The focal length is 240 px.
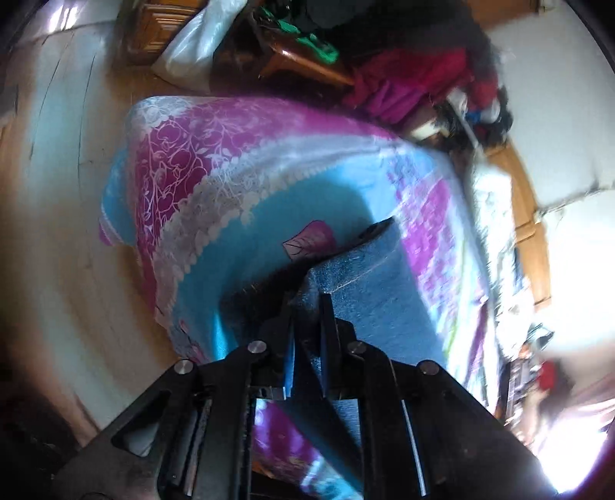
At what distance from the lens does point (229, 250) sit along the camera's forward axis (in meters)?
0.123

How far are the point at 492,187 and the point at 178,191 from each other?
126.2 cm

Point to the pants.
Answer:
(368, 269)

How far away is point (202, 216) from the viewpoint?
12.5 centimetres

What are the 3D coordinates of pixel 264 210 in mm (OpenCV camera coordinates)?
(-22, -22, 139)

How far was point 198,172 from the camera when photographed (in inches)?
5.07

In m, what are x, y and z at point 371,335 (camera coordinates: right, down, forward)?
(0.045, 0.058, 0.143)

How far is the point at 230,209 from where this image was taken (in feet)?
0.421

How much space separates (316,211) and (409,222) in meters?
0.222

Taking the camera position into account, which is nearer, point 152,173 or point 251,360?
point 251,360

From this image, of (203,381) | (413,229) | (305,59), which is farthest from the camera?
(305,59)

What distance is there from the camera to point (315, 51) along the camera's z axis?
19.53 inches

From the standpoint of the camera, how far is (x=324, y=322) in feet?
0.305

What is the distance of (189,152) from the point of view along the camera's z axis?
131mm

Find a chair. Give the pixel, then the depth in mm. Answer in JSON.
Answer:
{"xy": [303, 62], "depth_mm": 458}

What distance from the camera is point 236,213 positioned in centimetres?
12.9

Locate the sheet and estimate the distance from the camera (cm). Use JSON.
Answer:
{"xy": [238, 215], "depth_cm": 13.0}

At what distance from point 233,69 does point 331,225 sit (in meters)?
0.669

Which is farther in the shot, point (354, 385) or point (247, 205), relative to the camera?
point (247, 205)

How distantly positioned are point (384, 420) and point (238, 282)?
97 millimetres
